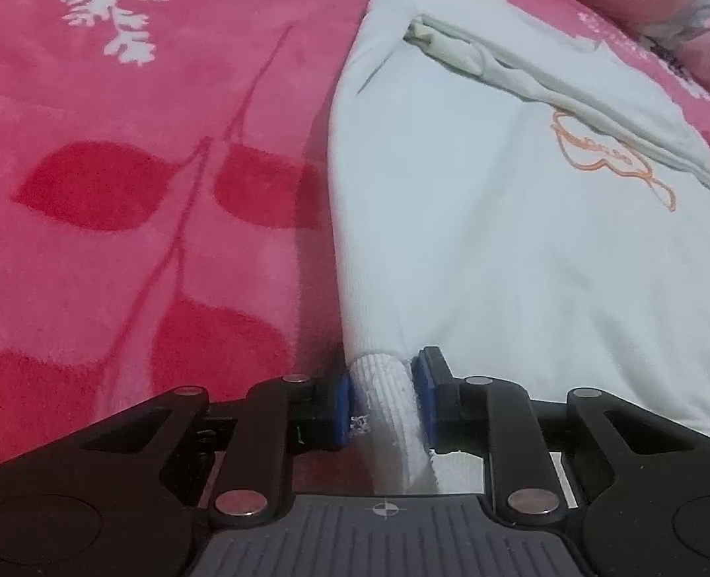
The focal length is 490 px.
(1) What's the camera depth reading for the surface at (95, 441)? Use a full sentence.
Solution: The surface at (95, 441) sits 7.7cm from the camera.
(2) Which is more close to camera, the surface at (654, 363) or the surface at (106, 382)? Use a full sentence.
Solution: Between the surface at (654, 363) and the surface at (106, 382), the one more in the foreground is the surface at (106, 382).
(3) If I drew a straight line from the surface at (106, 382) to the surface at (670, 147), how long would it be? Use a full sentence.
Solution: From the surface at (106, 382) to the surface at (670, 147) it is 50.3cm.
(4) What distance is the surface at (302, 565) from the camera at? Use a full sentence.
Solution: From where the picture was taken, the surface at (302, 565) is about 5.4cm away.
